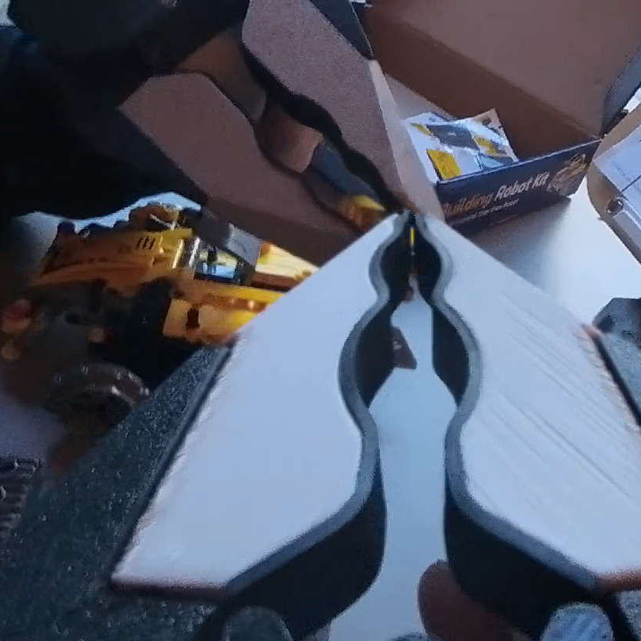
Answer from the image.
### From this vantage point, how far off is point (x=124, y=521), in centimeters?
Approx. 7.5 cm.

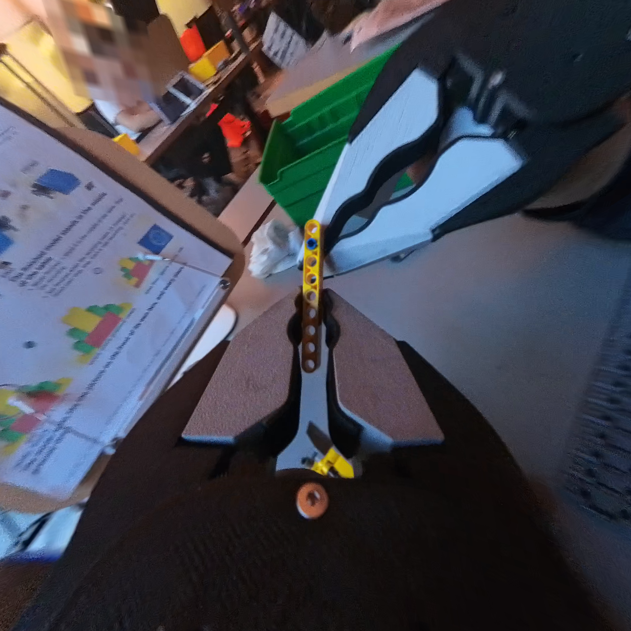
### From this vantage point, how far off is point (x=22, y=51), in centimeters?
Approx. 433.9 cm.

